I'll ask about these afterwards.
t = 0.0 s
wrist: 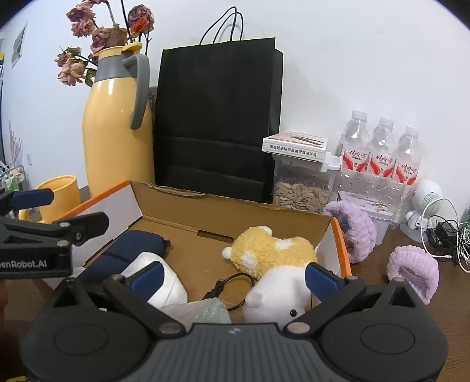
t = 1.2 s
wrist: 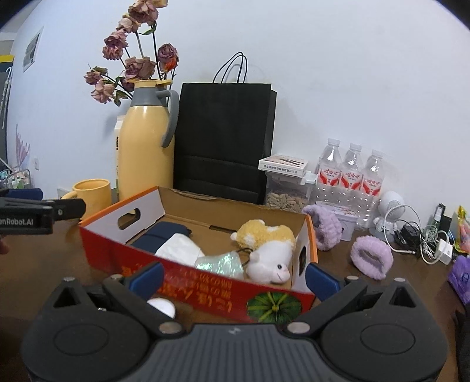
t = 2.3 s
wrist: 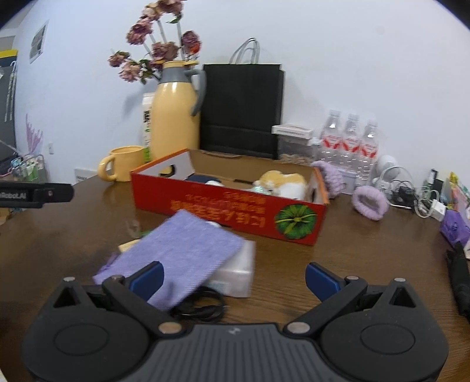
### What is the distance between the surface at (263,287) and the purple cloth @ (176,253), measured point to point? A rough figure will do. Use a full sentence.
The estimated distance from the purple cloth @ (176,253) to the surface at (263,287) is 10 centimeters.

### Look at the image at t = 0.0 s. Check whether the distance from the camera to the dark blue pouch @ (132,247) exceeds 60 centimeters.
No.

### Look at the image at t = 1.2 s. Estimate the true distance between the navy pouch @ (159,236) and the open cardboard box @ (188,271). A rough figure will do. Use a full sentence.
The vector from the navy pouch @ (159,236) to the open cardboard box @ (188,271) has a length of 14 centimeters.

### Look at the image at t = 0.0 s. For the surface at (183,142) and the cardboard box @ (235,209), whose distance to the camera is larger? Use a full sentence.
Of the surface at (183,142) and the cardboard box @ (235,209), the one farther from the camera is the surface at (183,142).

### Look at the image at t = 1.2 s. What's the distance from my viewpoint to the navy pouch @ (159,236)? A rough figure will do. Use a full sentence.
Measured from the camera, the navy pouch @ (159,236) is 34 centimeters away.

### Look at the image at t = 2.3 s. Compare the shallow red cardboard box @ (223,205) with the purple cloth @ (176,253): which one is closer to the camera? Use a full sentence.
Between the purple cloth @ (176,253) and the shallow red cardboard box @ (223,205), the nearer to the camera turns out to be the purple cloth.

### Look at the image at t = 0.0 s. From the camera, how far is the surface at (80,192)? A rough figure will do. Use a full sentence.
The estimated depth of the surface at (80,192) from the camera is 43 centimeters.

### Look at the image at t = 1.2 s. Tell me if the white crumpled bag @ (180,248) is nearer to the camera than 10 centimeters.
No.

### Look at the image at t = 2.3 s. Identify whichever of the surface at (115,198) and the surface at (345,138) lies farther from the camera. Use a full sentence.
Of the surface at (115,198) and the surface at (345,138), the camera is farther from the surface at (345,138).

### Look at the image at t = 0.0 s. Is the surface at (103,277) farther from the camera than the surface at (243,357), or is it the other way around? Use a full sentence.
For the surface at (103,277) versus the surface at (243,357), the deeper object is the surface at (103,277).

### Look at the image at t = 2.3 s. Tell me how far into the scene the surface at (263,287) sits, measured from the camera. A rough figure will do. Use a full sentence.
From the lens, the surface at (263,287) is about 24 centimeters away.

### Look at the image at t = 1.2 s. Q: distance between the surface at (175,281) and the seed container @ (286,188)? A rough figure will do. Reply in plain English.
Straight-line distance, the surface at (175,281) to the seed container @ (286,188): 34 centimeters.

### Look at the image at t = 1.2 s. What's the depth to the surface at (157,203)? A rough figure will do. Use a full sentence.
Along the camera's viewing axis, the surface at (157,203) is 46 centimeters out.

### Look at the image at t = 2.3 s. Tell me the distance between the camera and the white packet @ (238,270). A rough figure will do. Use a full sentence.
The photo places the white packet @ (238,270) at a depth of 21 centimeters.

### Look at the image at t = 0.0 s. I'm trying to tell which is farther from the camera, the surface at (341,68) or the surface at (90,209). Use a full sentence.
Seen from the camera, of the surface at (341,68) and the surface at (90,209) the further one is the surface at (341,68).

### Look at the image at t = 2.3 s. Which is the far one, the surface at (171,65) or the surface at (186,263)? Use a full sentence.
Of the pair the surface at (171,65) and the surface at (186,263), the one farther out is the surface at (171,65).

